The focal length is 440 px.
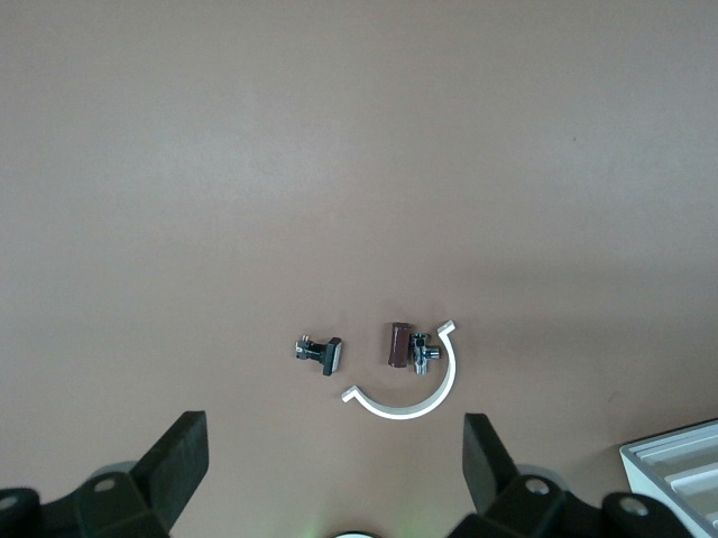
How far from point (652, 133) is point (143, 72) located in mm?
706

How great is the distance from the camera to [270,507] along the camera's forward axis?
695mm

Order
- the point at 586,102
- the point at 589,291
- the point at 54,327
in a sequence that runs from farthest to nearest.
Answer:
the point at 54,327 → the point at 589,291 → the point at 586,102

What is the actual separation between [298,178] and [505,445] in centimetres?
50.6

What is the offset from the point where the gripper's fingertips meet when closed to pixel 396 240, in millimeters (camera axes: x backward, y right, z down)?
(-458, 59, -110)

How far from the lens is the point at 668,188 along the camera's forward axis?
597 mm

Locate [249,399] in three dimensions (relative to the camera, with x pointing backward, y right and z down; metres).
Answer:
(-0.669, -0.174, 0.194)

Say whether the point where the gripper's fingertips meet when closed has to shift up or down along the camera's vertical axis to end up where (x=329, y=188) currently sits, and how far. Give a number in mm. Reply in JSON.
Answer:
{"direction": "up", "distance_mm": 182}

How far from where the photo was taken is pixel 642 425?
65.1cm

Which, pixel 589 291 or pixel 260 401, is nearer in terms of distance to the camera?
pixel 589 291

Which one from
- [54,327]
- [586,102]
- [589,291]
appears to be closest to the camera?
[586,102]

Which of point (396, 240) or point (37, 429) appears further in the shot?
point (37, 429)

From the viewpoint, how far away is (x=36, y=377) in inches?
26.66

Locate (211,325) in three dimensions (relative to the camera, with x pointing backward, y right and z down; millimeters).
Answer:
(-654, -227, 78)

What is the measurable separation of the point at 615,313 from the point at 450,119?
0.366 meters

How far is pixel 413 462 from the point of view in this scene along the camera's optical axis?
674mm

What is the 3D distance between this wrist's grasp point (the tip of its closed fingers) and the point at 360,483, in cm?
58.4

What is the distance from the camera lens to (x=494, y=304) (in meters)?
0.631

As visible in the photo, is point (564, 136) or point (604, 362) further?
point (604, 362)

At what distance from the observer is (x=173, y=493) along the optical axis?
125mm

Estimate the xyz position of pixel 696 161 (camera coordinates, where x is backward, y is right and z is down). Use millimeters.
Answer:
(-590, 456, -153)

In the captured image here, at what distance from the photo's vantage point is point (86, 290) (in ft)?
2.141

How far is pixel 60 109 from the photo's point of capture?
613mm

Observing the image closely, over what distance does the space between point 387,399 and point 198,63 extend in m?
0.554

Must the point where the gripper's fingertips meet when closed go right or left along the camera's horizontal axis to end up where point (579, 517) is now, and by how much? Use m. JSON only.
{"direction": "right", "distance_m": 0.061}

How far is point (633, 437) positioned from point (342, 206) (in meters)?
0.560

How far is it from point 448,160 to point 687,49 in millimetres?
340
